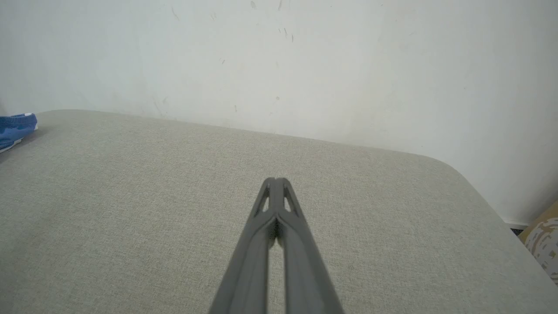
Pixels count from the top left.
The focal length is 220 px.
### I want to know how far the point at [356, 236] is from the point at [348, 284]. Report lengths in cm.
About 6 centimetres

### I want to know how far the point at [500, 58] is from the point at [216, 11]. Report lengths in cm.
About 67 centimetres

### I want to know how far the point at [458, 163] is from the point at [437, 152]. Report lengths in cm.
About 8 centimetres

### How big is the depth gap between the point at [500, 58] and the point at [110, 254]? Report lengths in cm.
About 24 centimetres

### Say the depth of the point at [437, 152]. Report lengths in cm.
About 62 centimetres

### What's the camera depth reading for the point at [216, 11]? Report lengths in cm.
About 51 centimetres

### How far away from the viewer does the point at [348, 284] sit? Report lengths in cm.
About 22 centimetres

